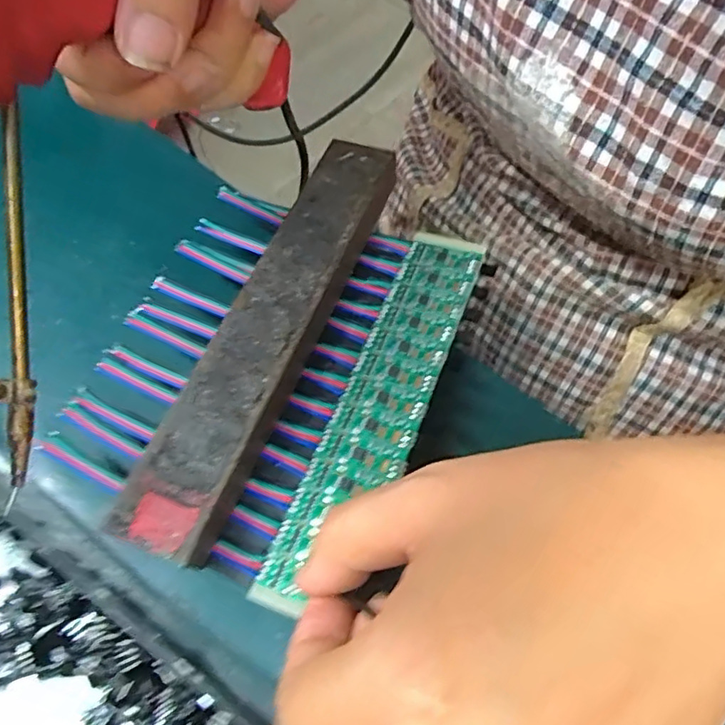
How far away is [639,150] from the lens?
0.559 ft

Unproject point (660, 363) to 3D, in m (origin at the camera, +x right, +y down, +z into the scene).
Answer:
(0.139, 0.001, 0.265)

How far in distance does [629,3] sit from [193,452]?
0.19 meters

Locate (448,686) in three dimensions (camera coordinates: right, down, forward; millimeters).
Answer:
(16, 60, 105)

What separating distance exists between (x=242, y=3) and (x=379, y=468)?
0.562 ft

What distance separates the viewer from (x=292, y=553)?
0.19 meters

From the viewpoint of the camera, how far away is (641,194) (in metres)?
0.18

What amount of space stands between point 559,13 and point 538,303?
131mm

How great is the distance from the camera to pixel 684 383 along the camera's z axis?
26.0 cm

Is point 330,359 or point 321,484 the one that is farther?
point 330,359

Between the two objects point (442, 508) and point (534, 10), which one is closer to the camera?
point (442, 508)

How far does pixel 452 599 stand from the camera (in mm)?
114

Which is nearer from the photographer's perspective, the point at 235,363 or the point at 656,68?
the point at 656,68

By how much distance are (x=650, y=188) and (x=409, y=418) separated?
0.11 metres

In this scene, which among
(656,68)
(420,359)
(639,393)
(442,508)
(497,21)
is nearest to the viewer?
(442,508)

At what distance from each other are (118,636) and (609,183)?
218 millimetres

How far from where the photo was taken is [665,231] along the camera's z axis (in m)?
0.18

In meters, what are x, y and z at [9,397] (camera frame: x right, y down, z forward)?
(-0.098, 0.010, 0.159)

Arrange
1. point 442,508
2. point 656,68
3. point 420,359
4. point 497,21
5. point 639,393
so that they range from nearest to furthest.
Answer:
point 442,508 → point 656,68 → point 497,21 → point 420,359 → point 639,393

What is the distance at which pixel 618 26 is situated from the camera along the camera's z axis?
16.6cm

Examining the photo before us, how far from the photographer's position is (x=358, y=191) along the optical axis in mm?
245

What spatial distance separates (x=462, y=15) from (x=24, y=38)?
0.453 feet

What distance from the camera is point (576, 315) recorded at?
275mm
